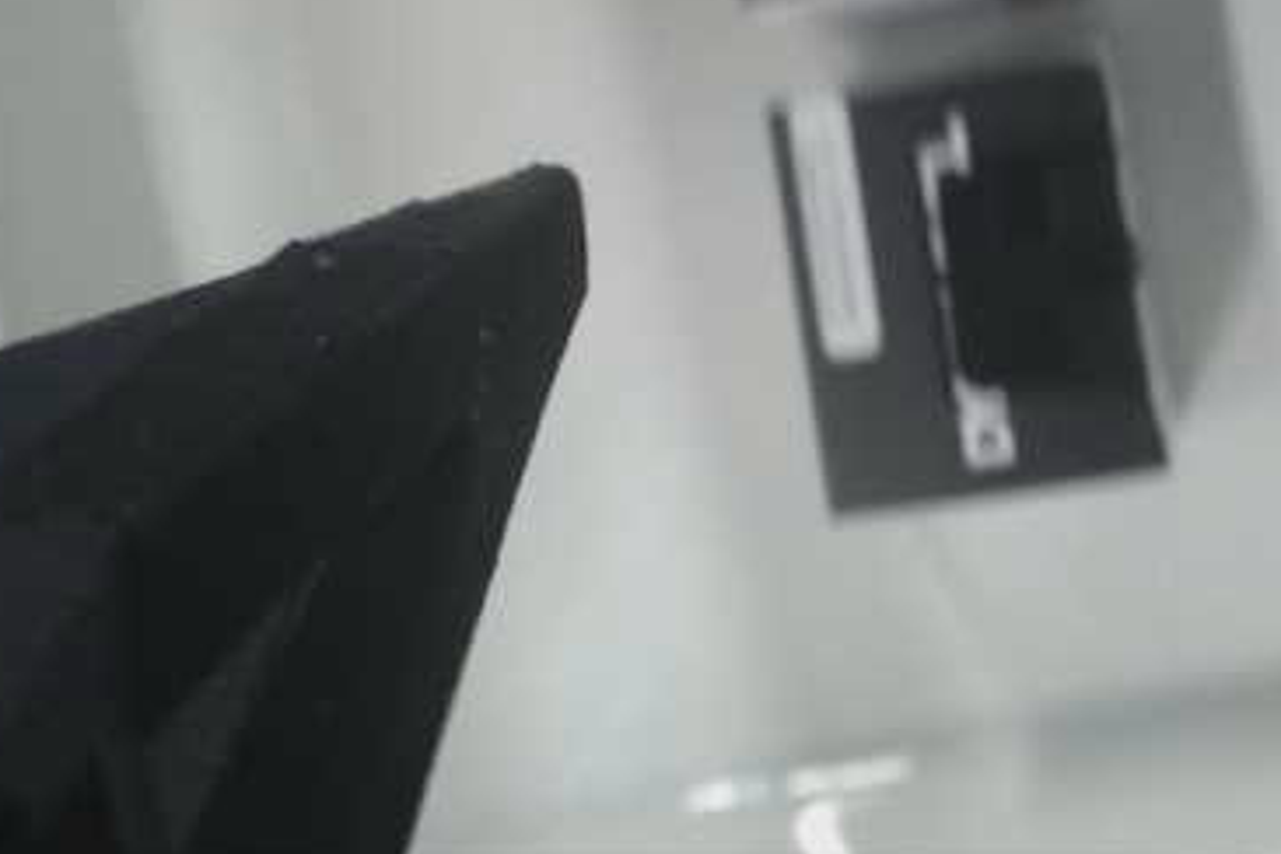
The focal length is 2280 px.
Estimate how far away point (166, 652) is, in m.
0.092
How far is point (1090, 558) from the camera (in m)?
0.364
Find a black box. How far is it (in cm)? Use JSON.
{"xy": [950, 211], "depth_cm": 30.8}
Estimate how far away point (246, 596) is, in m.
0.101
